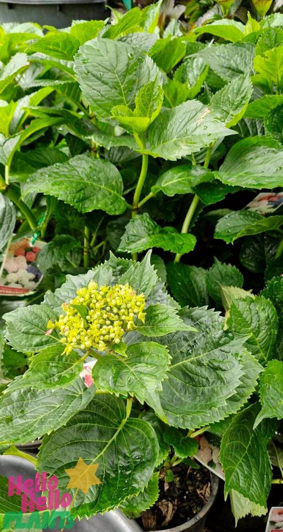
The distance from the camera to the green leaf @ [103, 450] is 57.9 cm.
Looking through the camera, the green stem @ [140, 184] is about 79.6 cm away.
In this photo, of the printed plant tag @ [209, 457] and the yellow-green flower cluster, the more distant one is the printed plant tag.
Comparing point [141, 440] and point [105, 56], the smaller distance from the camera belongs to point [141, 440].
The camera is separated from point [204, 327] by 60.7 cm.
A straight line from the green stem @ [140, 184] to the yellow-green flower cluster @ [99, 316] would be 30.1 cm long.
Point [182, 363] sits 60.2 cm from the camera.
